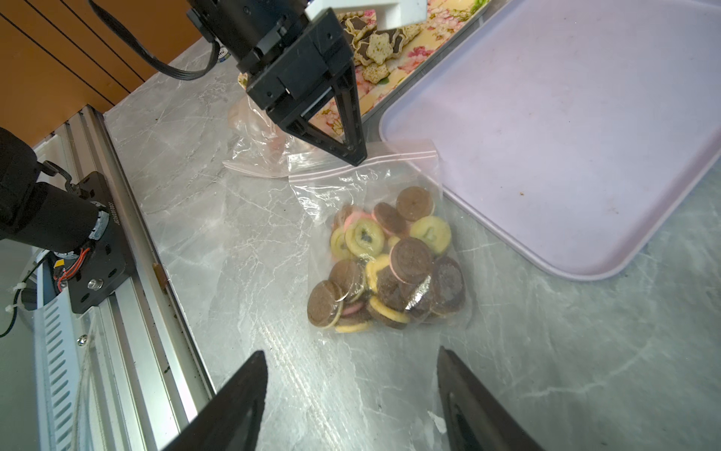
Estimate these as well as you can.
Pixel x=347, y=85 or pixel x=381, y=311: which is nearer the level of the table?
pixel x=381, y=311
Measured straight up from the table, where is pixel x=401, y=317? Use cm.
1.5cm
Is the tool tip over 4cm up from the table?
yes
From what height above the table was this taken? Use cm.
21.1cm
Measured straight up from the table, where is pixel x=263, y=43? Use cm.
13.1cm
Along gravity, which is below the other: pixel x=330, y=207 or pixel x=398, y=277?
pixel x=330, y=207
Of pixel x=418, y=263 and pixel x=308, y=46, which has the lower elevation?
pixel x=418, y=263
